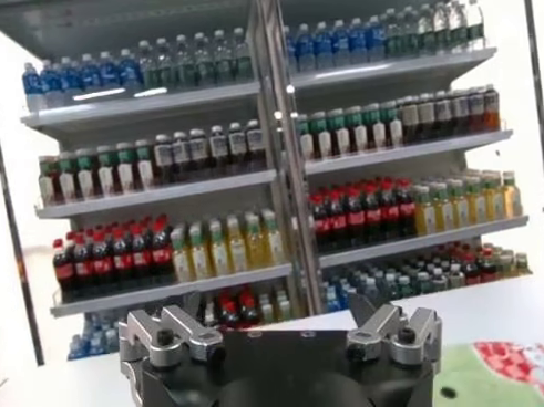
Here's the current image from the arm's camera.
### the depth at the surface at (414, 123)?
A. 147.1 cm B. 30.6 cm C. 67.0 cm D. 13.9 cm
A

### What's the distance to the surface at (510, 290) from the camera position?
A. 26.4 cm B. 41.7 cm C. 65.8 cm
C

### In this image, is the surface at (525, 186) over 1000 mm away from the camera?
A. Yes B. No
A

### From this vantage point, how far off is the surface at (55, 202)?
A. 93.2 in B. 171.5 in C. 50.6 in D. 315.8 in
C

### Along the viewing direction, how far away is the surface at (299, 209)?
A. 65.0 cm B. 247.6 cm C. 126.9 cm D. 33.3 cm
C

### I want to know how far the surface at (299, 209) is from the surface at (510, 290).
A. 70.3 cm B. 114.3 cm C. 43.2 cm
A

